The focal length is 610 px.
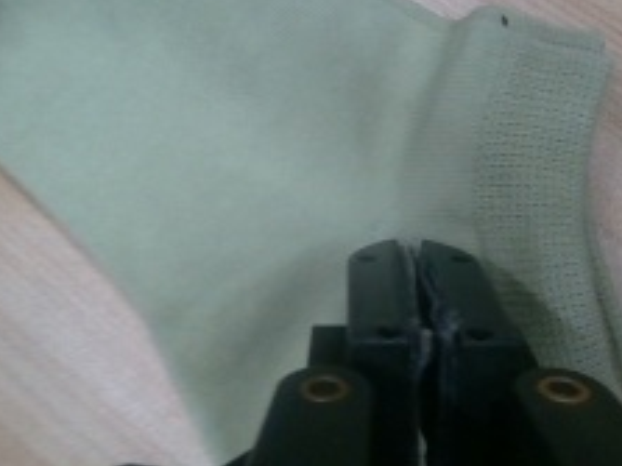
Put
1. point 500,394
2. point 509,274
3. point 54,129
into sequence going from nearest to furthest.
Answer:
1. point 500,394
2. point 509,274
3. point 54,129

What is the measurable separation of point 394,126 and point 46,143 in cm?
6.5

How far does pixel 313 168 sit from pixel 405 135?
16 mm

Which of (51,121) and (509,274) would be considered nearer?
(509,274)

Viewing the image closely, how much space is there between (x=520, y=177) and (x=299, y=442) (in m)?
0.057

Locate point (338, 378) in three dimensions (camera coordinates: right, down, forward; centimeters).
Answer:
(0.3, 1.7, 7.0)

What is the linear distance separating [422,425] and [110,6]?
0.094m

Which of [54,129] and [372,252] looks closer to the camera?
[372,252]

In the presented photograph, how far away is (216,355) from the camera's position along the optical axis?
3.95 inches

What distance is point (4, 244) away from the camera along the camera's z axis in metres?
0.133

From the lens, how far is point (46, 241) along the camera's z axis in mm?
130

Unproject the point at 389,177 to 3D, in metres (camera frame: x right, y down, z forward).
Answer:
(0.013, -0.009, 0.101)

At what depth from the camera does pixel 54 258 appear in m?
0.129

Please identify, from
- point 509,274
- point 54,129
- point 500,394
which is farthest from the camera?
point 54,129

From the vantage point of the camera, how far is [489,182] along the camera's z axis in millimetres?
96

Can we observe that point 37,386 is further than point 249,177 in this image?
Yes

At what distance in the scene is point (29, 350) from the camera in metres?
0.127

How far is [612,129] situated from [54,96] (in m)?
0.107

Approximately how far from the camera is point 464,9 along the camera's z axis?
12.2 centimetres

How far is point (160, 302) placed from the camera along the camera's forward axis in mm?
105

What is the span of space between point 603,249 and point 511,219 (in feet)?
0.082

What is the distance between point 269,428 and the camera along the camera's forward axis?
0.205ft

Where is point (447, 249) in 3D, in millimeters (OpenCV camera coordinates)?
(21, 3, 94)
